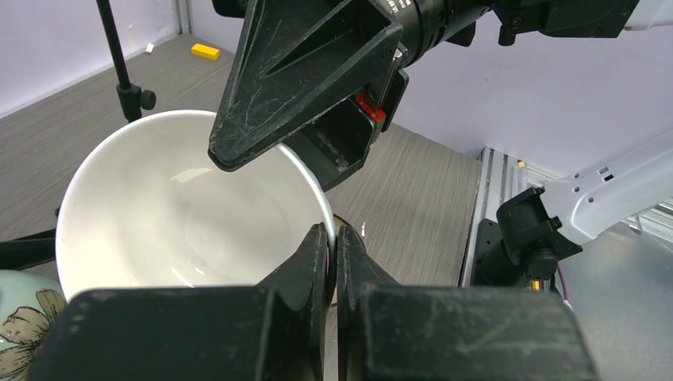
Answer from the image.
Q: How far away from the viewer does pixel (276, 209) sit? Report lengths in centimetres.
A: 16.6 centimeters
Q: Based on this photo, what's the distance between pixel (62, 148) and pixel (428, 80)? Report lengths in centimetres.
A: 61.6 centimeters
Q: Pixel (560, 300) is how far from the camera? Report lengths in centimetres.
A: 3.4 centimeters
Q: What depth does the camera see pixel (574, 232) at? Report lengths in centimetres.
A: 36.3 centimeters
